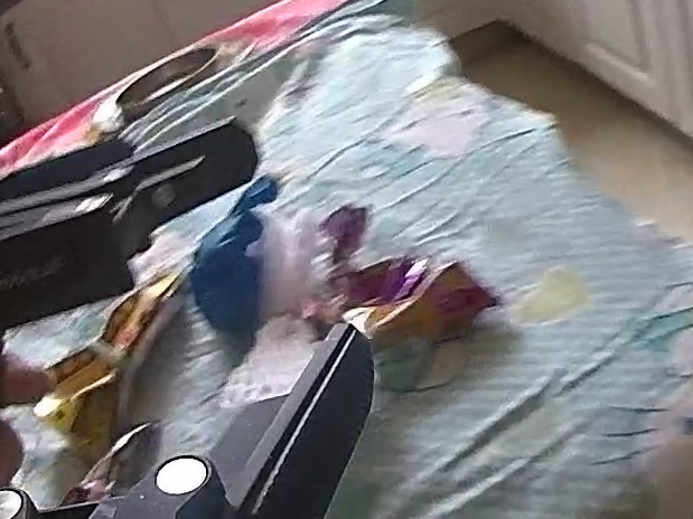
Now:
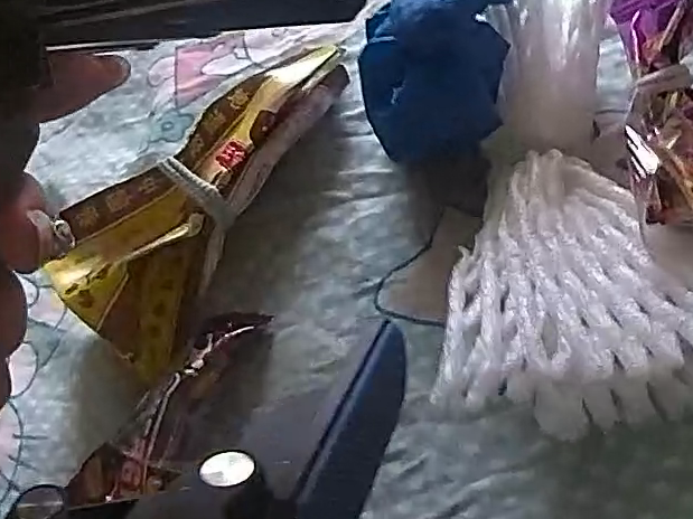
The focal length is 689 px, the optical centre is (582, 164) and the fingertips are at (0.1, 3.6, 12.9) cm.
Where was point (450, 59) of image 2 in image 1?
[231, 274]
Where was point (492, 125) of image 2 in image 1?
[255, 307]
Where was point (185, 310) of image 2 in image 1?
[113, 419]
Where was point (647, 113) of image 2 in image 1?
[330, 289]
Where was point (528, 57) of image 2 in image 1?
[270, 267]
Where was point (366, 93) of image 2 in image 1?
[195, 297]
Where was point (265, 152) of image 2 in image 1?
[148, 333]
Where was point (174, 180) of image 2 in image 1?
[98, 353]
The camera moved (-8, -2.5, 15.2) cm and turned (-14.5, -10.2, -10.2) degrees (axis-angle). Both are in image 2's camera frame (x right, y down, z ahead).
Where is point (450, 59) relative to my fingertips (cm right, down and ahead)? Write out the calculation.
Match in image 1: (231, 274)
Lens distortion: too large to triangulate
Depth ~ 16.2 cm
Right of the camera = (x - centre x) * depth / focal length = (450 - 582) * 16.2 / 689 = -3.1 cm
Down from the camera = (y - centre y) * depth / focal length = (59 - 164) * 16.2 / 689 = -2.5 cm
From the fingertips = (right, down, depth) - fingertips = (-3.1, -2.5, 16.2) - (0.1, 3.6, 12.9) = (-3.2, -6.1, 3.3) cm
Would closing now pinch that exact spot? no
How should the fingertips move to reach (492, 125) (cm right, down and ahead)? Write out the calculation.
Match in image 1: (255, 307)
Lens distortion: too large to triangulate
Depth ~ 16.7 cm
Right of the camera = (x - centre x) * depth / focal length = (492 - 582) * 16.7 / 689 = -2.2 cm
Down from the camera = (y - centre y) * depth / focal length = (125 - 164) * 16.7 / 689 = -0.9 cm
From the fingertips = (right, down, depth) - fingertips = (-2.2, -0.9, 16.7) - (0.1, 3.6, 12.9) = (-2.3, -4.5, 3.8) cm
Would closing now pinch that exact spot? no
